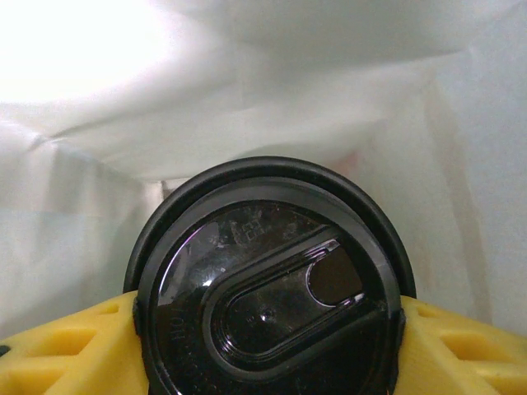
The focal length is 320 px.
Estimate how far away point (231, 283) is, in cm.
8.3
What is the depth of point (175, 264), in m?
0.084
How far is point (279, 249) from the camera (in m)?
0.084
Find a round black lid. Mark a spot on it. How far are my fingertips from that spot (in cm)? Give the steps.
Where the fingertips would meet: at (267, 314), depth ≈ 9.3 cm
Round black lid: at (269, 284), depth ≈ 8.4 cm
Forward = object depth - fingertip depth = 8.4 - 9.3 = -0.9 cm
Right of the fingertips ≈ 0.0 cm
Down from the fingertips ≈ -1.1 cm
Straight-line distance = √(forward² + right² + down²) = √((-0.9)² + 0.0² + (-1.1)²) = 1.4 cm
